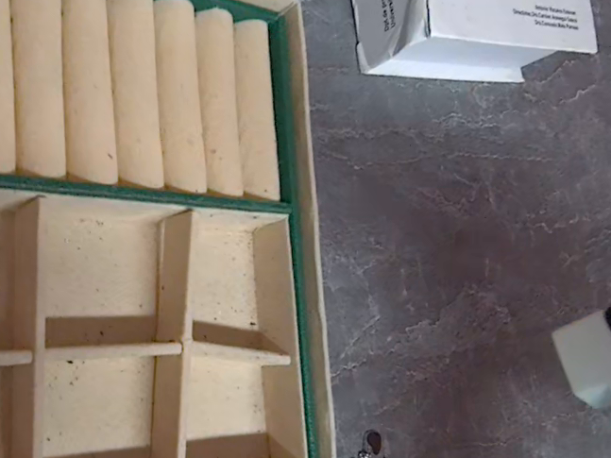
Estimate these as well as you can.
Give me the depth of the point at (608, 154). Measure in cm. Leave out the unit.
56.1
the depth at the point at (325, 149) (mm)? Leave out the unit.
343
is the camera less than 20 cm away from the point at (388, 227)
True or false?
False.
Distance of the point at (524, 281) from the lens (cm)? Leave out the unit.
45.1
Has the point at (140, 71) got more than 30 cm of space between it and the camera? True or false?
False.
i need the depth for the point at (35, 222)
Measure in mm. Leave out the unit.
163
